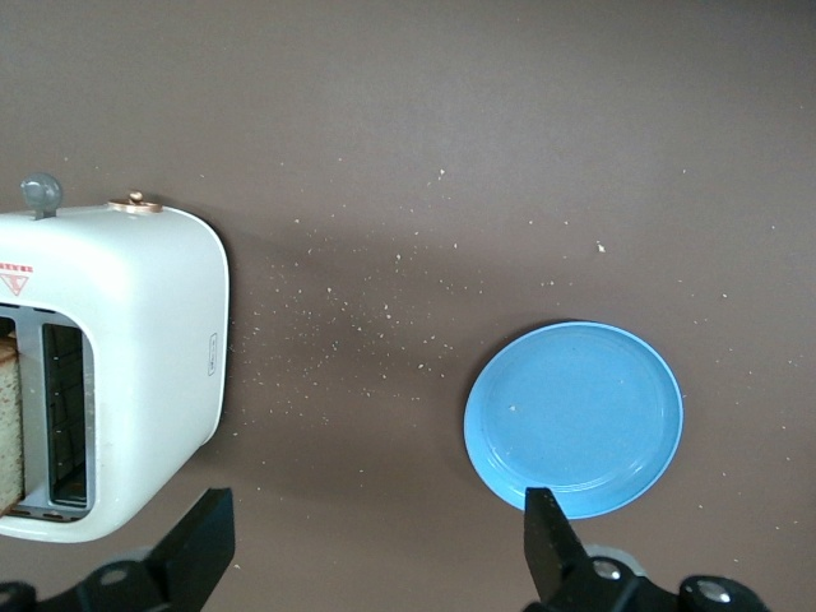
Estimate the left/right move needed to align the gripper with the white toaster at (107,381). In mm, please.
About 178mm left.
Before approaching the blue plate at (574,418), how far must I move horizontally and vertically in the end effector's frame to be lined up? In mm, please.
Go 163mm right and 66mm down.
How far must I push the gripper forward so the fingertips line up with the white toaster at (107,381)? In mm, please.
140mm or so.
